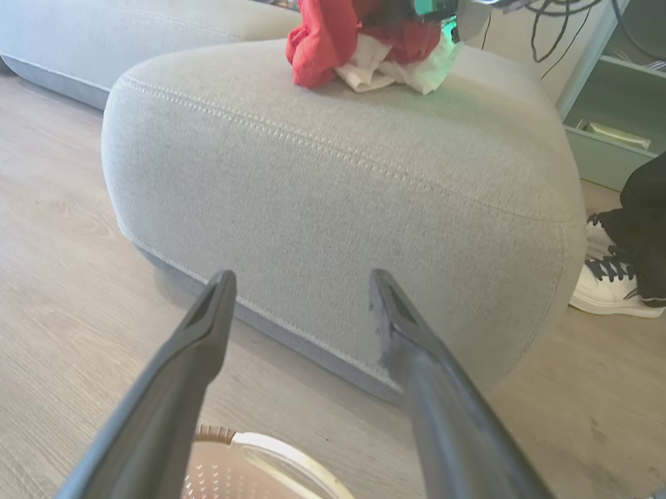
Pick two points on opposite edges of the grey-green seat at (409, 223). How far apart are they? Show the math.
Real size ≈ 54.4 cm
Edges: (115, 209), (584, 232)
Size in the image = √((584 - 115)² + (232 - 209)²) = 470 px
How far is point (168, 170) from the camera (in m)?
0.39
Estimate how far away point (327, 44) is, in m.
0.32
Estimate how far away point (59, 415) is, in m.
0.40
